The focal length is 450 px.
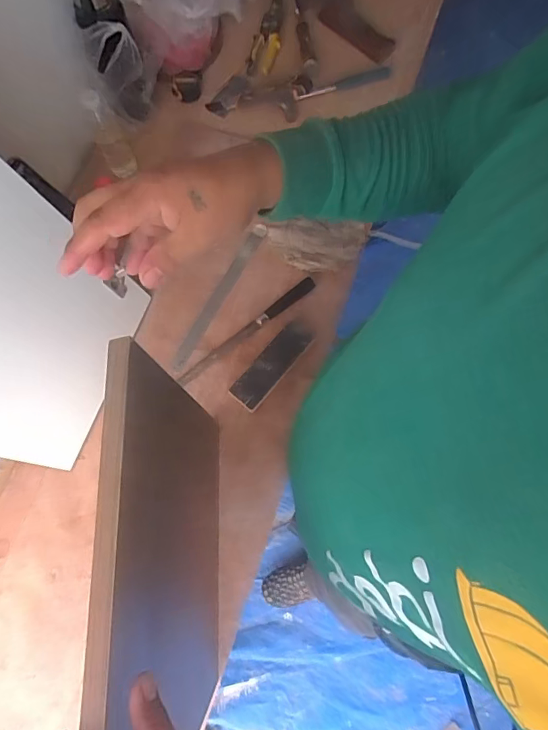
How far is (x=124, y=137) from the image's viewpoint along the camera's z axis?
891mm

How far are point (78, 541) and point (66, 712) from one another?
0.240 metres

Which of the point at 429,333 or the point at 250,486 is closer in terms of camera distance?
the point at 429,333

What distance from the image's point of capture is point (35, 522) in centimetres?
76.0

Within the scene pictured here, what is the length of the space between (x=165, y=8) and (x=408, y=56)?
0.522 metres

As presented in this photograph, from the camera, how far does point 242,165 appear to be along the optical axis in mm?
329

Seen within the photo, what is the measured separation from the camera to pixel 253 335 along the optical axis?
32.62 inches

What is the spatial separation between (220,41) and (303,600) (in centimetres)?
139.1

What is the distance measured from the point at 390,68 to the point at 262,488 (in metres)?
0.929

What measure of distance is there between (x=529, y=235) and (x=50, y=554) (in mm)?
820

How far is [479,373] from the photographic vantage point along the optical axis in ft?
0.706

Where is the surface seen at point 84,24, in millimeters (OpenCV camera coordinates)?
(-325, -584, 772)

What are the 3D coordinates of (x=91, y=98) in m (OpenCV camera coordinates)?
(-0.314, -0.458, 0.774)

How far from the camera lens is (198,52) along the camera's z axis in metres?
0.961

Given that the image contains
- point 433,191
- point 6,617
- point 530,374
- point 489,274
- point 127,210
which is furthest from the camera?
point 6,617

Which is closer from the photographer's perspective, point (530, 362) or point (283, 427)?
point (530, 362)

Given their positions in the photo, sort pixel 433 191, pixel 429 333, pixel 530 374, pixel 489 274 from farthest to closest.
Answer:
pixel 433 191 > pixel 429 333 > pixel 489 274 > pixel 530 374

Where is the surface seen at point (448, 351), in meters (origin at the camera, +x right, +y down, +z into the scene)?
(0.091, -0.007, 0.234)

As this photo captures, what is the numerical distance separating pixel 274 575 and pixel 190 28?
1.315m

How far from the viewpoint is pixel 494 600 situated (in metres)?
0.196

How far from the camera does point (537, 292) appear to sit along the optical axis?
0.643 ft

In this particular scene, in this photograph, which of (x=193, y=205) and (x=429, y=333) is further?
(x=193, y=205)

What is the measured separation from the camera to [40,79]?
0.740m
